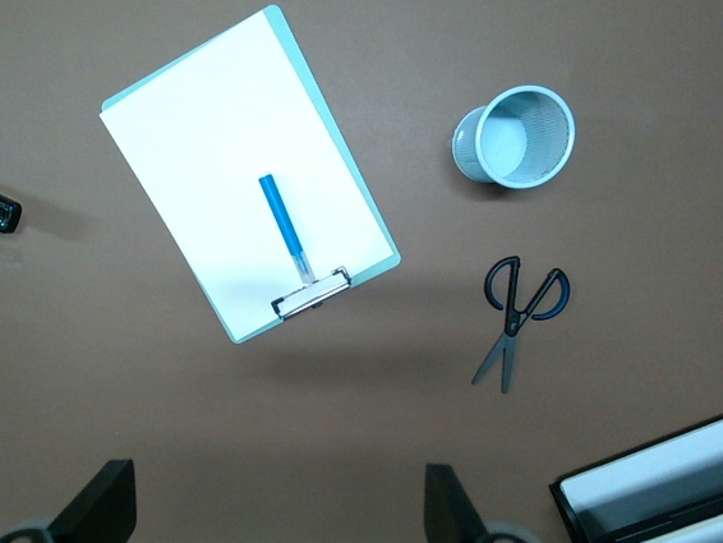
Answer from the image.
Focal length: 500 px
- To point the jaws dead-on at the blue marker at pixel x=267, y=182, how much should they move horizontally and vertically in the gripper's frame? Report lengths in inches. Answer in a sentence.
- Move the gripper 1.6 inches to the left and 5.5 inches up.
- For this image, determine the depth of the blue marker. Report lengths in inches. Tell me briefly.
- 21.3 inches from the camera.
